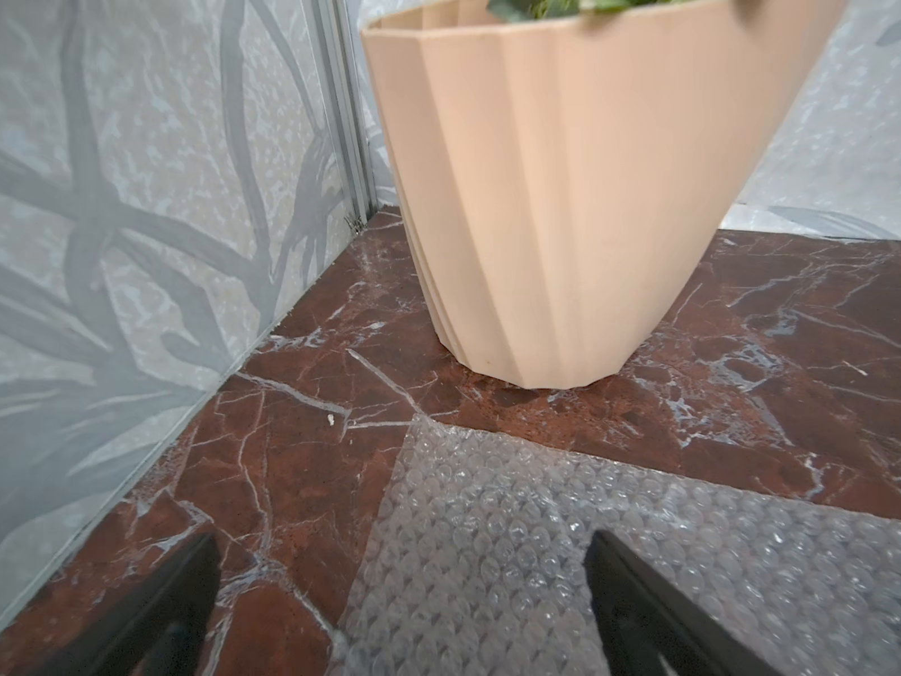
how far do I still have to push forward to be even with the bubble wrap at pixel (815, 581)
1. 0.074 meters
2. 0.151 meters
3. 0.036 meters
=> 3. 0.036 meters
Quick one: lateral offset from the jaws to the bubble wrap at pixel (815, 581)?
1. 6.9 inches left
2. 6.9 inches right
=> 2. 6.9 inches right
